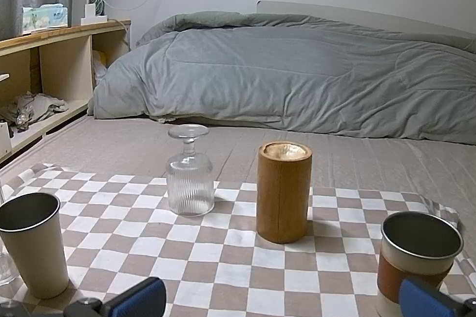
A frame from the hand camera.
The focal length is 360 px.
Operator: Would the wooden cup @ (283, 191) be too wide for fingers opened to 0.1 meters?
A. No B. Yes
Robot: A. No
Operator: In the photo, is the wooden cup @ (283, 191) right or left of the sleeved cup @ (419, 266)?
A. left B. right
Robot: A. left
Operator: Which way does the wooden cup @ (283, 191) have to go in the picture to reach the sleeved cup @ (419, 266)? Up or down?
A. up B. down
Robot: B. down
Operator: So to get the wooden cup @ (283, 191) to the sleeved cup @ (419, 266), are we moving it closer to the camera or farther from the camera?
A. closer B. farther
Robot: A. closer
